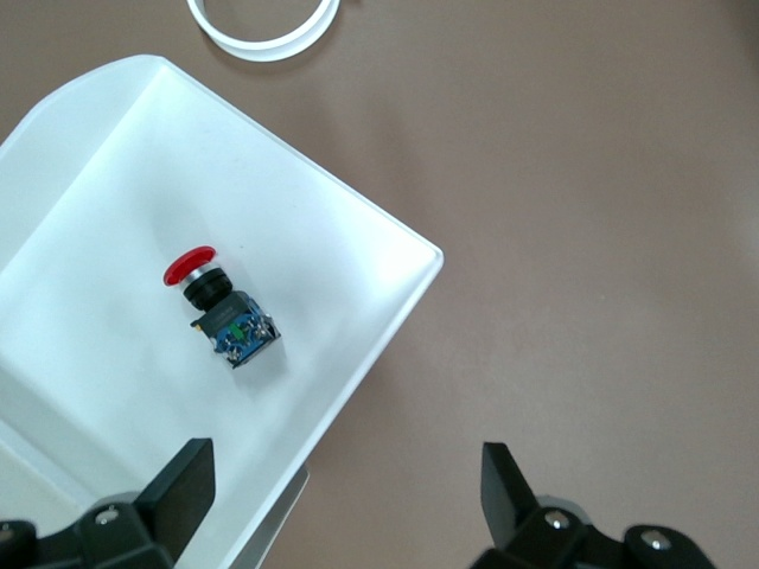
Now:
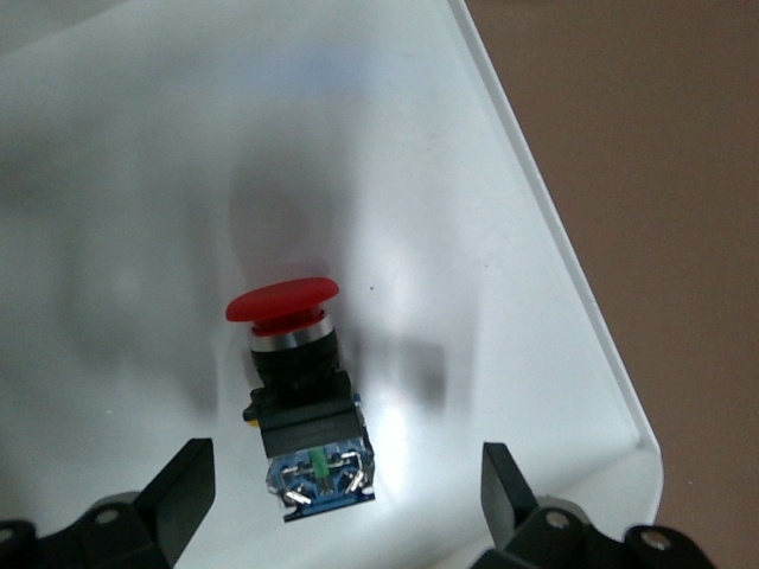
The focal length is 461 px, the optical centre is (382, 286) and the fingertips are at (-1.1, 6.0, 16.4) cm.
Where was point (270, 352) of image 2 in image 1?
[188, 286]
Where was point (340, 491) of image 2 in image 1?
[254, 340]
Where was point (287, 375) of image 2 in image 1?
[199, 293]
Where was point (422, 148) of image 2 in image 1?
[234, 167]
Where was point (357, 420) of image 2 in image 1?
[241, 299]
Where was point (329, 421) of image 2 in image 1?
[229, 307]
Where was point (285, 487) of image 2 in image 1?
[225, 352]
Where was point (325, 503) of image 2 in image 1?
[248, 350]
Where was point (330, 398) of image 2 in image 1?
[225, 296]
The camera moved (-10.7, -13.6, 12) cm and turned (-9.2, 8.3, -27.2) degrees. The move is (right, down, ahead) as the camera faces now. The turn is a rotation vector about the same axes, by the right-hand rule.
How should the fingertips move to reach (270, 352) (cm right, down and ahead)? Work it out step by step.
Same point in image 1: (188, 286)
Lens distortion: small
Corrected for the turn = (188, 286) rotated by (9.2, -8.3, 27.2) degrees = (141, 96)
Disparity in y = 96 - 352 = -256 px
Pixels from centre = 96 - 286 = -190 px
Depth = (focal length × move down - pixels from centre × move ahead) / disparity = (461 × (-13.6) - (-190) × 12) / (-256) = (-6269.6 - (-2280)) / (-256) = -3989.6 / (-256) = 15.6 cm
Right of the camera = (x - centre x) × depth / focal length = (270 - 382) × 15.6 / 461 = -3.8 cm
Down from the camera = (y - centre y) × depth / focal length = (352 - 286) × 15.6 / 461 = 2.2 cm
Offset = (right, down, depth) - fingertips = (-3.8, 2.2, 15.6) - (-1.1, 6.0, 16.4) = (-2.7, -3.8, -0.8) cm
Between the fingers? no
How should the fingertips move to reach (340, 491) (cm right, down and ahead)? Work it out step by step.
Same point in image 1: (254, 340)
Lens distortion: small
Corrected for the turn = (254, 340) rotated by (9.2, -8.3, 27.2) degrees = (186, 185)
Disparity in y = 185 - 491 = -306 px
Pixels from centre = 185 - 286 = -101 px
Depth = (focal length × move down - pixels from centre × move ahead) / disparity = (461 × (-13.6) - (-101) × 12) / (-306) = (-6269.6 - (-1212)) / (-306) = -5057.6 / (-306) = 16.5 cm
Right of the camera = (x - centre x) × depth / focal length = (340 - 382) × 16.5 / 461 = -1.5 cm
Down from the camera = (y - centre y) × depth / focal length = (491 - 286) × 16.5 / 461 = 7.3 cm
Offset = (right, down, depth) - fingertips = (-1.5, 7.3, 16.5) - (-1.1, 6.0, 16.4) = (-0.4, 1.3, 0.1) cm
Between the fingers? maybe
